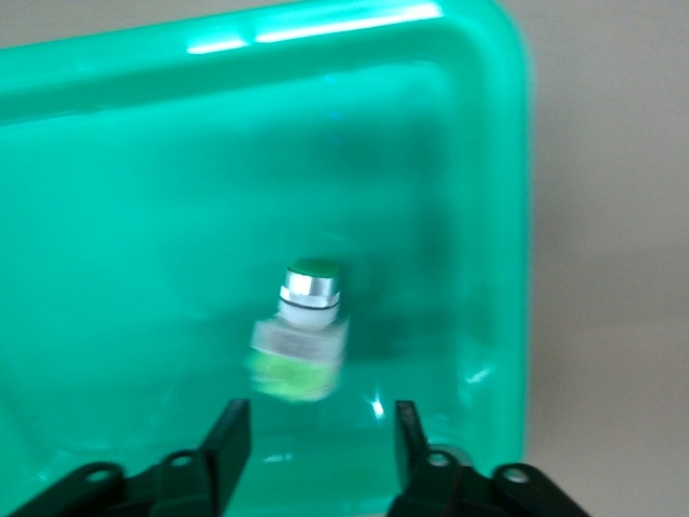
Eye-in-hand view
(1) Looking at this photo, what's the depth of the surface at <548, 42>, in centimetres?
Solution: 18.1 cm
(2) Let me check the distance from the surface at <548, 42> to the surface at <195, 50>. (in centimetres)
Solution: 14.9 cm
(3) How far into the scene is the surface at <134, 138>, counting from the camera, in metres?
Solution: 0.195 m
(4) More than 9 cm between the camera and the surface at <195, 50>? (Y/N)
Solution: Y
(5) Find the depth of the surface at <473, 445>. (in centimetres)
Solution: 24.5 cm
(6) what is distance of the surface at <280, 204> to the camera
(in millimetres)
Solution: 207 mm
